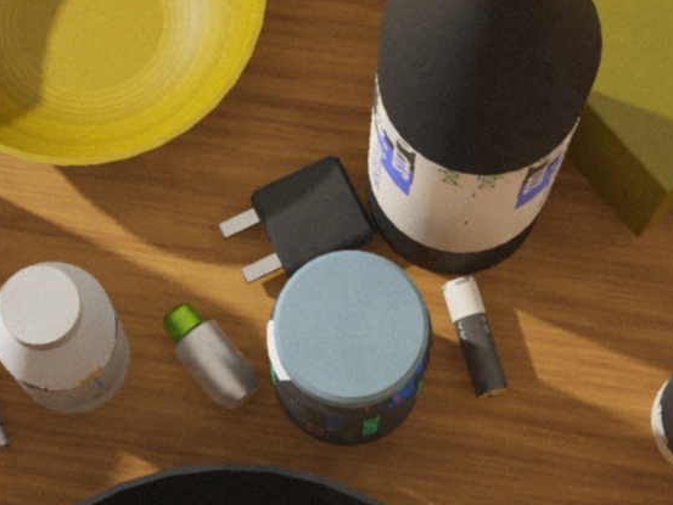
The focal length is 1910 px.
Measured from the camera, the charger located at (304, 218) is 0.81 metres away.
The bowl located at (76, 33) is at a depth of 0.84 metres.
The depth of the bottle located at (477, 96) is 0.62 metres.
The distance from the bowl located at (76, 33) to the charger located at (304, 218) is 0.13 metres.
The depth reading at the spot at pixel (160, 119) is 0.82 metres.
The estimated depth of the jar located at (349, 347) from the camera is 0.71 metres.
